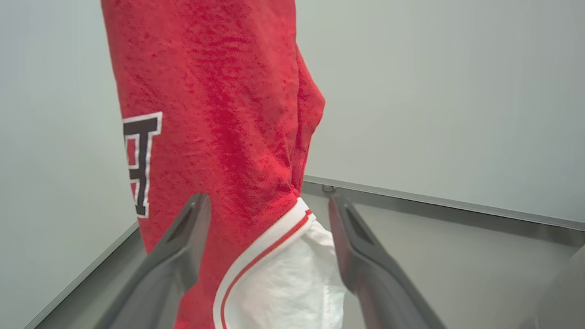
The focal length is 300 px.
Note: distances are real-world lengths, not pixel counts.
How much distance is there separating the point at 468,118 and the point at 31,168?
0.74 metres

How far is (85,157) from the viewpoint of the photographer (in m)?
0.52

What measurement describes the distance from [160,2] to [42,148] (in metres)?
0.47

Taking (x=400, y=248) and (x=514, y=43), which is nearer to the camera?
(x=514, y=43)

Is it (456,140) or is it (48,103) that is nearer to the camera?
(48,103)

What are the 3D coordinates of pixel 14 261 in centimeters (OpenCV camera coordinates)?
(-45.2, 15.7, 42.2)

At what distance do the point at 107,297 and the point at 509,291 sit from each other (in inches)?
30.93

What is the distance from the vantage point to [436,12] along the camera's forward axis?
1.604 ft

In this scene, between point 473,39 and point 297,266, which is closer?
point 297,266

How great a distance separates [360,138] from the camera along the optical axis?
64.9 cm

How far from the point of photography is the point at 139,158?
152 millimetres

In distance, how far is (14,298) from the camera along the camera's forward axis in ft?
1.40

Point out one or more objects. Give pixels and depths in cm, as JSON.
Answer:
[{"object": "liner", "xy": [295, 301], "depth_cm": 20.6}]

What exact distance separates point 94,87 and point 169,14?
49.6 centimetres

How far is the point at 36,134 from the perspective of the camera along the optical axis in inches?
17.15

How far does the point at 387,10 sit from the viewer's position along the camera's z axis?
1.665 feet

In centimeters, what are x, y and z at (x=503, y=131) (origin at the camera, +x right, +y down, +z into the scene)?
(36.1, -5.6, 55.0)

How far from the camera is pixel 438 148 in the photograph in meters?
0.60
